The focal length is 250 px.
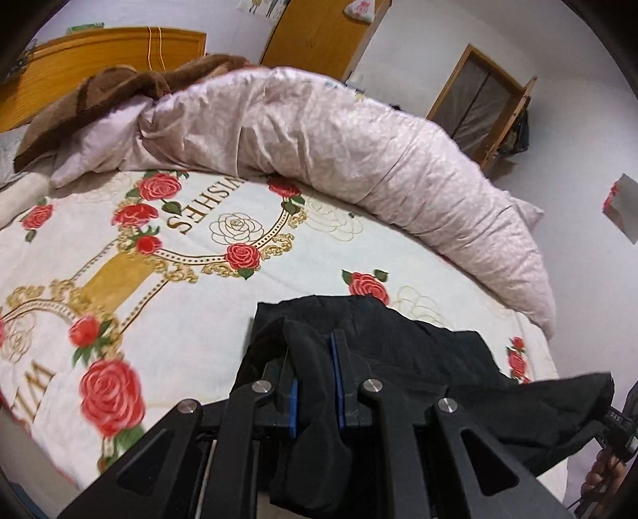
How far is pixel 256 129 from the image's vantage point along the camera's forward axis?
19.62 inches

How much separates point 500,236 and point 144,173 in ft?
3.400

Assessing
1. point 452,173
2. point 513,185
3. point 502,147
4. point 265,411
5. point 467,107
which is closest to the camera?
point 265,411

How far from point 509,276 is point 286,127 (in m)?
0.774

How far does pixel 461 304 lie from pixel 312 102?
2.110 ft

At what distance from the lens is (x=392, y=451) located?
1.75 inches

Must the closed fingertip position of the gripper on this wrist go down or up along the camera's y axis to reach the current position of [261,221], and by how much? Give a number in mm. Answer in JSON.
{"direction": "up", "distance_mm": 144}

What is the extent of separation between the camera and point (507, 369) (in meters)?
0.454

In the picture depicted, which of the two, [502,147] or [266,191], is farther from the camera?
[502,147]

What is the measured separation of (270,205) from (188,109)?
0.311 m

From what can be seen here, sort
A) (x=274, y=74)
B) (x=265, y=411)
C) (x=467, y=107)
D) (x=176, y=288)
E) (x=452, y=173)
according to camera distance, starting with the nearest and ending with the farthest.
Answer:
(x=265, y=411), (x=176, y=288), (x=274, y=74), (x=452, y=173), (x=467, y=107)

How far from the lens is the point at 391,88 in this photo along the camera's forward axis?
1.976 metres

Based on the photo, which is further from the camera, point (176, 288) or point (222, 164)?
point (222, 164)

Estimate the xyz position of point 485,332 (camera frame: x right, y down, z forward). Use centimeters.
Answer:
(45.2, 15.4, 52.4)

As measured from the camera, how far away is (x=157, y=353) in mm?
247

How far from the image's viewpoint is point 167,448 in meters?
0.046

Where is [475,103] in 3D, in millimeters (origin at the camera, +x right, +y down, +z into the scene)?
(1925, -2055, 1943)

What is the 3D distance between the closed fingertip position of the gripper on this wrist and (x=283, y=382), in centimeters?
5.3

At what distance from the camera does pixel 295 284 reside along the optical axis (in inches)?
16.38

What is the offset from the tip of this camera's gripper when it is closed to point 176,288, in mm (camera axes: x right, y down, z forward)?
(-204, -15, 190)

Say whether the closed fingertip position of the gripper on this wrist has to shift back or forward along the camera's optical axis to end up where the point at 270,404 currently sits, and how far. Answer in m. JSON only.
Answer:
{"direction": "back", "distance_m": 0.060}

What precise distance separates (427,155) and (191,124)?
641mm

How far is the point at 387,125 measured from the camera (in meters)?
0.580

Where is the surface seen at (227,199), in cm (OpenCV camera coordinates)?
(-19.4, -16.7, 50.1)

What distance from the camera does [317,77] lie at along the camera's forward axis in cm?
49.2

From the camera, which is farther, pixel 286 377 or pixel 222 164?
pixel 222 164

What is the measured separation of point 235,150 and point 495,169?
2898 mm
